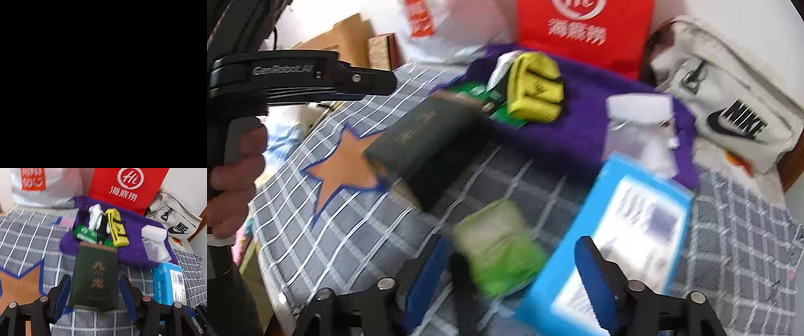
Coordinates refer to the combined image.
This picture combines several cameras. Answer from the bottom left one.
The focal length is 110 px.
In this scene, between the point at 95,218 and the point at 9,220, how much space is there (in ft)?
0.87

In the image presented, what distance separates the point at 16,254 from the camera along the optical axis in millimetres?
202

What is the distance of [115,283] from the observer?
0.18 metres

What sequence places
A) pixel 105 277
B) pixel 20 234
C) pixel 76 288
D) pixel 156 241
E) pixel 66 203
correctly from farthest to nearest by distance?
pixel 156 241 → pixel 66 203 → pixel 20 234 → pixel 105 277 → pixel 76 288

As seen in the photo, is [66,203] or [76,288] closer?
[76,288]

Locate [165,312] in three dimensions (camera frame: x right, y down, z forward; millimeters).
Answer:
(48, 46, 66)

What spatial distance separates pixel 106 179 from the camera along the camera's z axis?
29.7 centimetres

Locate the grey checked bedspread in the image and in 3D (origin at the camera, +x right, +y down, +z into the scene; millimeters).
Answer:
(24, 235), at (-205, -43, 234)

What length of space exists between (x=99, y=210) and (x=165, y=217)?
0.29 m

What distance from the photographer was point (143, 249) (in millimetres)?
343

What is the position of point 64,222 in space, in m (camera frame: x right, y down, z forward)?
(-0.113, -0.087, 0.302)

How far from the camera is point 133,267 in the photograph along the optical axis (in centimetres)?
28.9

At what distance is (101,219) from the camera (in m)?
0.29

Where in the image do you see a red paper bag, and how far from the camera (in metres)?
(128, 175), 0.280 metres

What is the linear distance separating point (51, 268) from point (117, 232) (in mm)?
193

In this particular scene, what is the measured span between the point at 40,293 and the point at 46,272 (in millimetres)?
47

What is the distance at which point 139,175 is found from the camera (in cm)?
27.9

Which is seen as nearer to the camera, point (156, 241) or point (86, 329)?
point (86, 329)

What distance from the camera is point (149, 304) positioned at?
0.231 feet

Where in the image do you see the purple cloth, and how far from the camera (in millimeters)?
(133, 250), 322 millimeters
